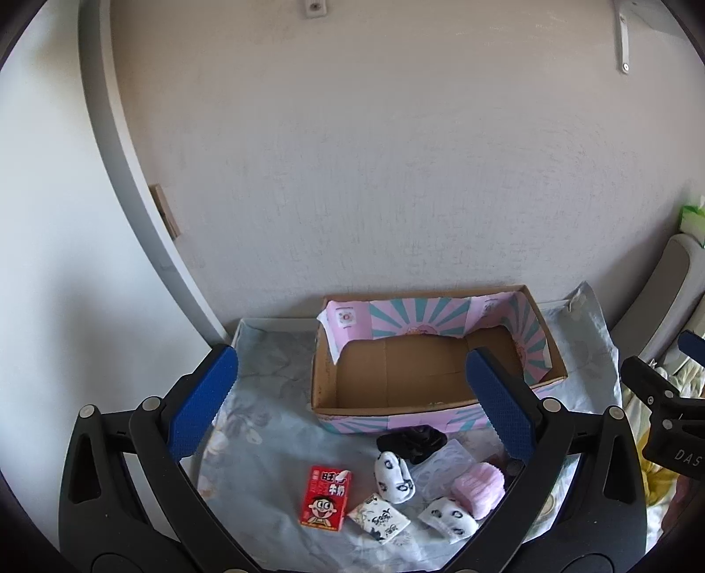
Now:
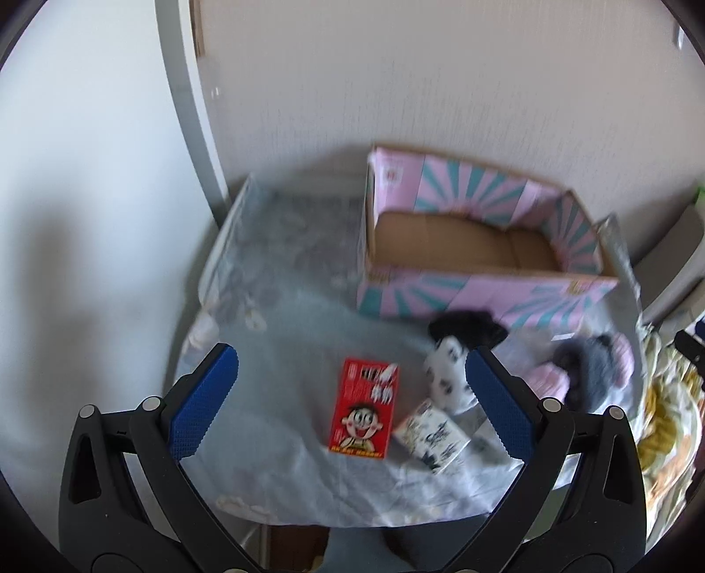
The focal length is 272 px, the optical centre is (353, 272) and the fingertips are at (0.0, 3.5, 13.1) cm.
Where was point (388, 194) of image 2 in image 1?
[348, 330]
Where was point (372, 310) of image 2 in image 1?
[334, 431]
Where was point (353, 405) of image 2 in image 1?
[316, 496]
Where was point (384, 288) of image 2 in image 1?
[330, 422]
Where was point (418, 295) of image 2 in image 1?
[359, 424]
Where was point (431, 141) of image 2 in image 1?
[375, 281]
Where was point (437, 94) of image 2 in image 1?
[367, 250]
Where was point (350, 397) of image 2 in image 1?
[315, 491]
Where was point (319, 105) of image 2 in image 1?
[277, 271]
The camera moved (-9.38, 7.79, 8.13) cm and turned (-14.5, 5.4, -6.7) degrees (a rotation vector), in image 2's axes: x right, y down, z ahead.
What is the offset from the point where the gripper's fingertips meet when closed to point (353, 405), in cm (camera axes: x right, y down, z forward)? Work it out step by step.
Same point in image 1: (316, 496)
Lens distortion: too large to triangulate
Depth by eye ≈ 20.7 cm
Right of the camera ≈ 0.0 cm
Down from the camera ≈ 11.0 cm
Offset = (right, down, depth) − fingertips = (0.0, 11.0, 20.7) − (0.0, 3.5, 13.1) = (0.0, 7.5, 7.6) cm
If I closed now, would that point be between the fingertips? no
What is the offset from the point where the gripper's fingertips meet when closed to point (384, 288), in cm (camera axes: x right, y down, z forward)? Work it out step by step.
Same point in image 1: (330, 422)
Lens distortion: large, but it has little effect on this depth
With the camera's turn undone = (330, 422) rotated by (14.5, -5.4, 6.7) degrees = (295, 339)
Shift in x = 295 − 384 = -89 px
Pixels from centre = 295 − 353 = -58 px
Depth = (focal length × move right − pixels from centre × move ahead) / shift = (272 × (-9.38) − (-58) × 8.13) / (-89) = (-2551.36 − (-471.54)) / (-89) = -2079.82 / (-89) = 23.4 cm
Right of the camera = (x − centre x) × depth / focal length = (384 − 353) × 23.4 / 272 = 2.7 cm
Down from the camera = (y − centre y) × depth / focal length = (288 − 272) × 23.4 / 272 = 1.4 cm
Offset = (right, down, depth) − fingertips = (2.7, 1.4, 23.4) − (0.0, 3.5, 13.1) = (2.7, -2.1, 10.3) cm
If I closed now, would that point be between the fingertips? no
